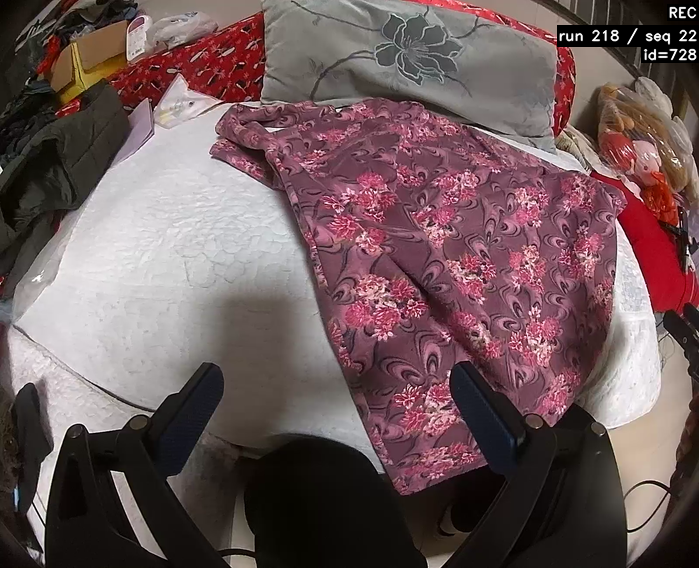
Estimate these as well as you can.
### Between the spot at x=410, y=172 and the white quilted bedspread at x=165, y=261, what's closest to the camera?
the white quilted bedspread at x=165, y=261

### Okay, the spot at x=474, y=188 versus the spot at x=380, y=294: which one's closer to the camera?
the spot at x=380, y=294

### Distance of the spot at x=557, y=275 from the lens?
23.7 cm

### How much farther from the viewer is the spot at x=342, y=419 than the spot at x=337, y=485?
4.5 cm

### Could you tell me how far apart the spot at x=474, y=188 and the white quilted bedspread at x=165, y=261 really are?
34.1 cm

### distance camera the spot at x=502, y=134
41.9 cm

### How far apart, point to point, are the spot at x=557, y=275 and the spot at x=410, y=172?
21.4 cm

